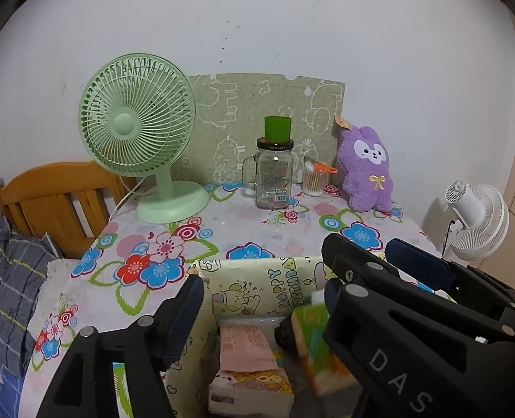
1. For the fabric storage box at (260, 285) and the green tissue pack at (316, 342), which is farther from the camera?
fabric storage box
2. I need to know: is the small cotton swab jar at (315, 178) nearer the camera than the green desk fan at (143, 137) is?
no
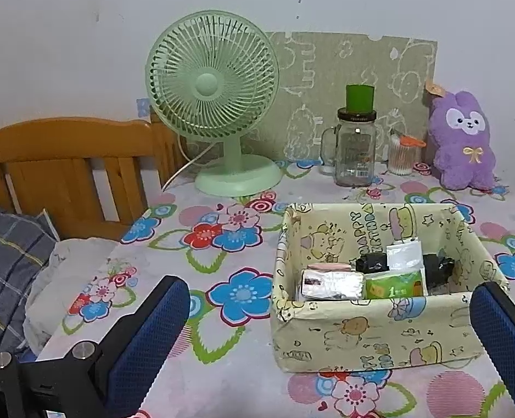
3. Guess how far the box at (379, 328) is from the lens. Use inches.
9.4
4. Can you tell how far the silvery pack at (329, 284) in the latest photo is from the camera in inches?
10.4
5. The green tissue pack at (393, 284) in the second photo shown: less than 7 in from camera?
no
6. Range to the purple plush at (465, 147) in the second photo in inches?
21.7
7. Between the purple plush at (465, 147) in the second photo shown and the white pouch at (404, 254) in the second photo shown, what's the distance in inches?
15.3
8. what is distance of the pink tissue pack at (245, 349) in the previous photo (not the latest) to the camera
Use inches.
5.5
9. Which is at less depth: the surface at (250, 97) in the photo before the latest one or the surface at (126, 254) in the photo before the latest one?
surface at (126, 254) in the photo before the latest one
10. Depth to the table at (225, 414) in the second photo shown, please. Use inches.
10.1
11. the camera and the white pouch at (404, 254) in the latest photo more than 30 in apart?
no
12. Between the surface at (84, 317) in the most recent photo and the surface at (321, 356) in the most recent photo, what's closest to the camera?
surface at (321, 356) in the most recent photo
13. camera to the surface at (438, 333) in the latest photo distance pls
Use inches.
9.4
